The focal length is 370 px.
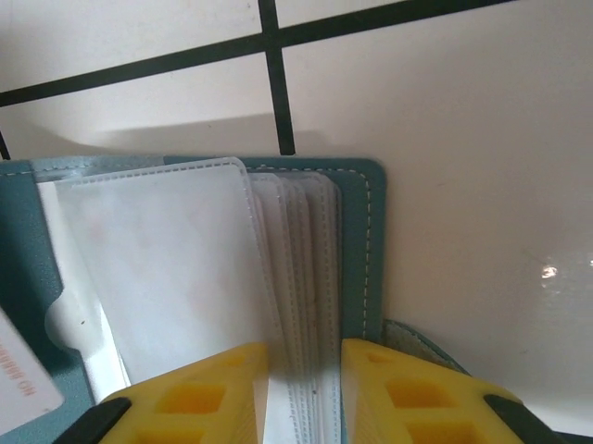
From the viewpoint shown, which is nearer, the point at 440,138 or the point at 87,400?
the point at 440,138

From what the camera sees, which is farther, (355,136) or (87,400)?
(87,400)

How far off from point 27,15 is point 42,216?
0.056 m

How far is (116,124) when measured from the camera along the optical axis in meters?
0.102

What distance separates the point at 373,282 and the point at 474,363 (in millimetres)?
34

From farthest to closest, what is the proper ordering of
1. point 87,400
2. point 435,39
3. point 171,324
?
point 87,400, point 171,324, point 435,39

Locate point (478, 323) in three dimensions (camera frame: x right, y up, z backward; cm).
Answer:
(4.3, -2.3, -8.7)

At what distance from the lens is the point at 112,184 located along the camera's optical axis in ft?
0.287

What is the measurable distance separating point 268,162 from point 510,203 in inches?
2.14

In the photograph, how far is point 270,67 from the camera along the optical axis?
83mm

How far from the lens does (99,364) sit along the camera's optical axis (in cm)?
12.3

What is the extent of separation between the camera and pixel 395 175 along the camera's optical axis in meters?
0.082

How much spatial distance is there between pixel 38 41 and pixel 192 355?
9.8 cm

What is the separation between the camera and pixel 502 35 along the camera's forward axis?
0.220ft

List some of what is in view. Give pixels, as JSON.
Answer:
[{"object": "white card", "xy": [17, 379]}]

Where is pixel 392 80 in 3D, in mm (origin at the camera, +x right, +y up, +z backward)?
(20, 30, -76)

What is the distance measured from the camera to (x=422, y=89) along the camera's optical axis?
0.074 metres

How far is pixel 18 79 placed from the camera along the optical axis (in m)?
0.108
